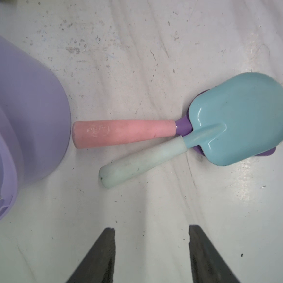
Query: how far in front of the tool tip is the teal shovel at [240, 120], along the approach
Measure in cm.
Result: Around 8.3 cm
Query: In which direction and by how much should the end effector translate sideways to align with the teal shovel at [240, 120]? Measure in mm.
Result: Right by 88 mm
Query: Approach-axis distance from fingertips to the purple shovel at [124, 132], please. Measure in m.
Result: Around 0.077 m
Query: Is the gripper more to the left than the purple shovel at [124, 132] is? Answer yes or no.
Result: No
